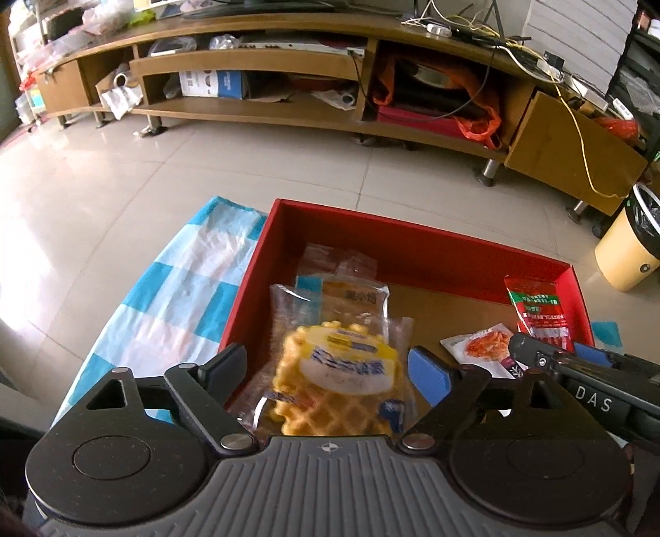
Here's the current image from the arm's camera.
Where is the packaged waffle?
The packaged waffle is in the red box, in front of the gripper.

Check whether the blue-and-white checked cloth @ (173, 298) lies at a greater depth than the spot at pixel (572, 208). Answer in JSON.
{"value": false}

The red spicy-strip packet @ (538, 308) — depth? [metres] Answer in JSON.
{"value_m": 0.184}

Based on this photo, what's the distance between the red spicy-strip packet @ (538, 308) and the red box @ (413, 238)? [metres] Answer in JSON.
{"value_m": 0.115}

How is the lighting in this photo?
The room is well lit, with bright light reflecting off the floor at the left.

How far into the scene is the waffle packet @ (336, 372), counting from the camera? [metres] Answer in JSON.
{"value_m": 0.162}

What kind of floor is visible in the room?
The floor is made of shiny, light-coloured tiles.

